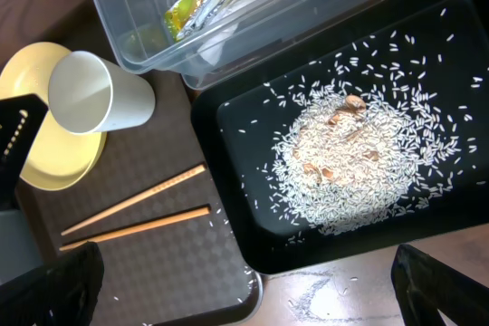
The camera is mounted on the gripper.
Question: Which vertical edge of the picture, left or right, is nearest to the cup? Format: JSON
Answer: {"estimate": "left"}

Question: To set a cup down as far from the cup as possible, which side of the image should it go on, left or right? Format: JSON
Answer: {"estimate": "right"}

